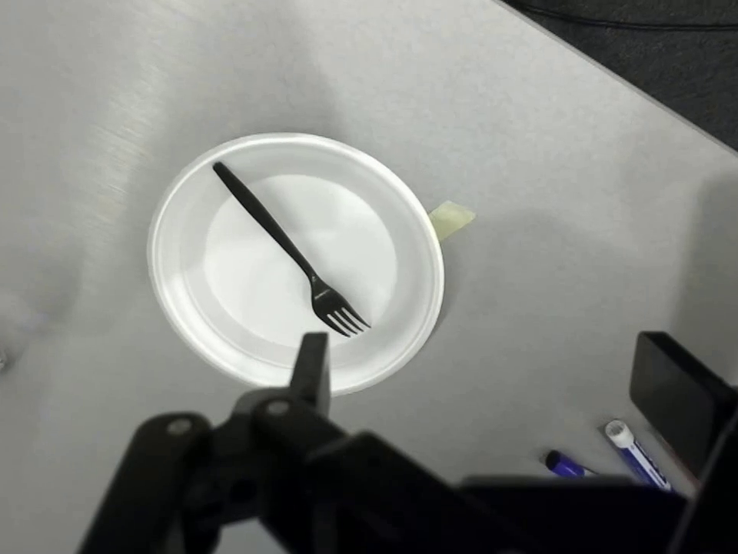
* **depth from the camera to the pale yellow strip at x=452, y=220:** 42.3 centimeters
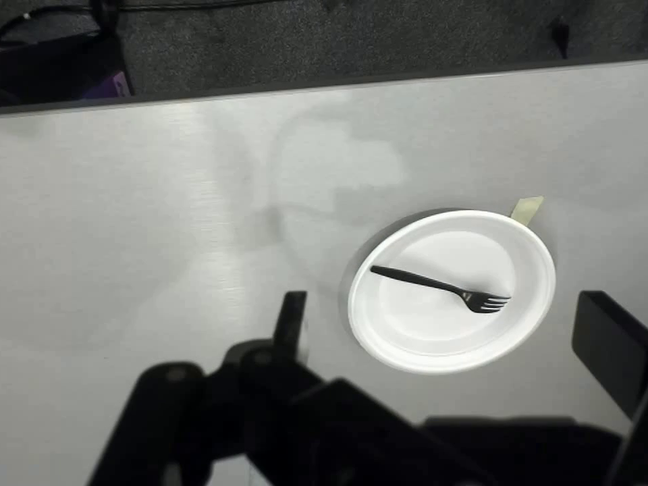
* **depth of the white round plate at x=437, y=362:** 59.0 centimeters
